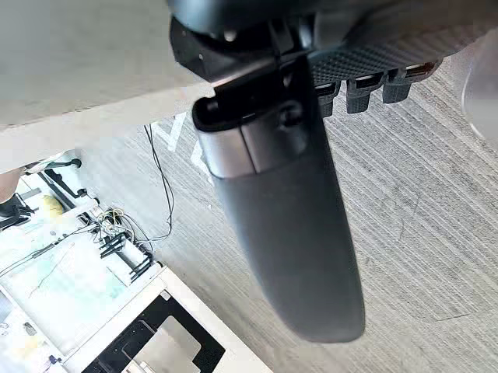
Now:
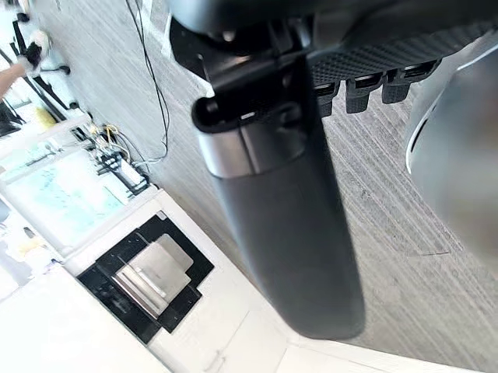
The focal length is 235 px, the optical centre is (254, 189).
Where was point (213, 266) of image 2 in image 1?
[224, 351]
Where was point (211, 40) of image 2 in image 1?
on the gripper
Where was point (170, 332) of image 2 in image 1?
out of view
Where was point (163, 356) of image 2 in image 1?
out of view
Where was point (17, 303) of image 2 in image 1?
out of view
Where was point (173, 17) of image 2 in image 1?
on the gripper
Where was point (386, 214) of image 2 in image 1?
[394, 281]
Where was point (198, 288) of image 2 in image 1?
out of view
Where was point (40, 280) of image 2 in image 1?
out of view
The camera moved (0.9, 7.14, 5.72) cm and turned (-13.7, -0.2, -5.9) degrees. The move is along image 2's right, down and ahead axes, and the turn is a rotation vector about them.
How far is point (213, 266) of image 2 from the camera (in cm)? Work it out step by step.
In image 1: (224, 351)
Lens distortion: small
With the camera's turn undone = (224, 351) rotated by (13.7, 0.2, 5.9) degrees = (216, 275)
Shift in y = 275 - 266 = 9 px, too small to triangulate
Estimated depth ≈ 170.0 cm
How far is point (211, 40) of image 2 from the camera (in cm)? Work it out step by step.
In image 1: it moves with the camera, so can't triangulate
Estimated depth ≈ 4.5 cm
